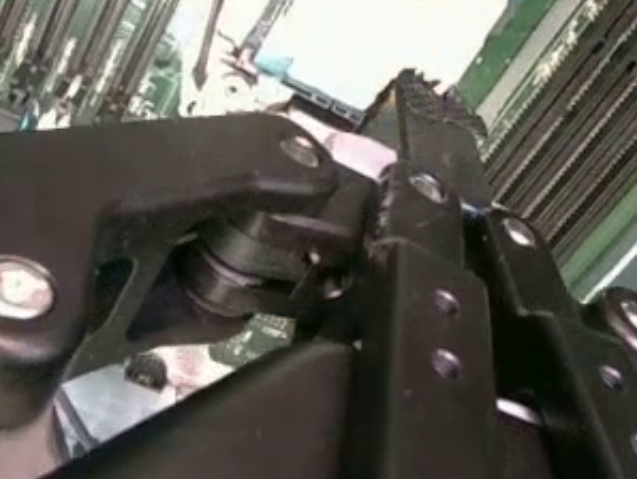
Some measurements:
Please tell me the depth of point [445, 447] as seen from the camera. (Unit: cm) Roughly 7.2 centimetres from the viewpoint.
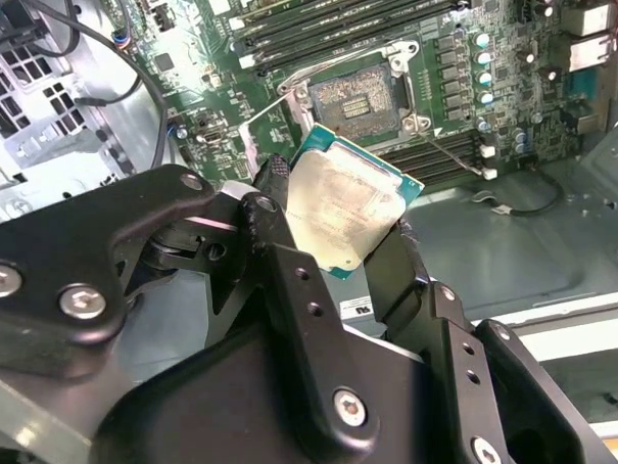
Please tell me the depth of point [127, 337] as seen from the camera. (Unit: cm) Roughly 31.8 centimetres from the viewpoint.
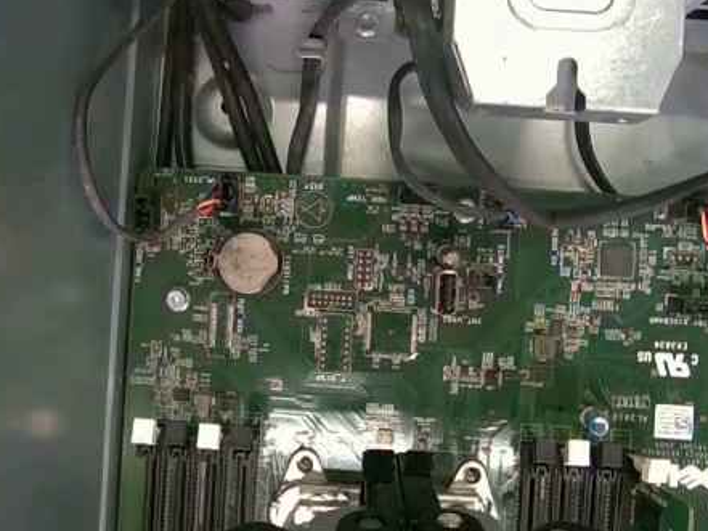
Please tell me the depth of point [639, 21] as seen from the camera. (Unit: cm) Roughly 12.8 centimetres from the viewpoint.
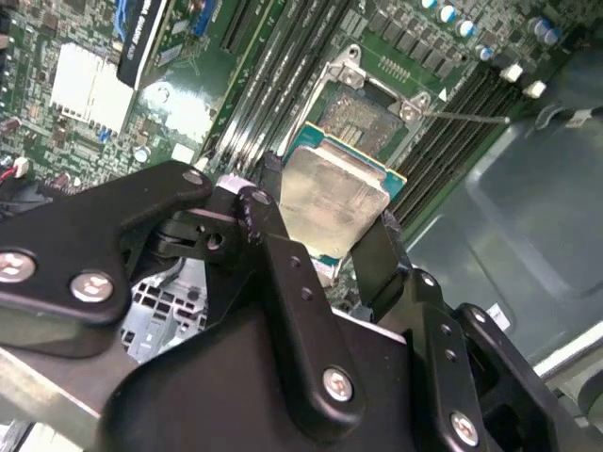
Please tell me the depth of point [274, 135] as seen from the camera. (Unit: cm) Roughly 25.4 centimetres from the viewpoint.
